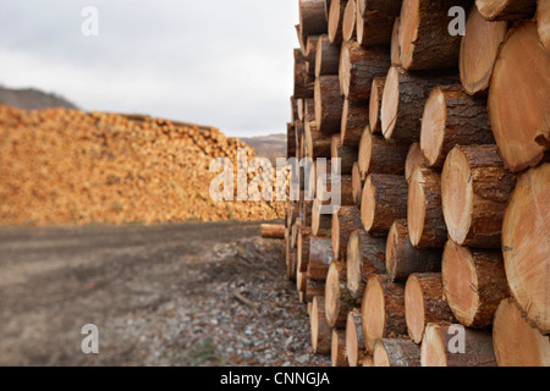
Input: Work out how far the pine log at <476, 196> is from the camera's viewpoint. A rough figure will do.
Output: 1.3 metres
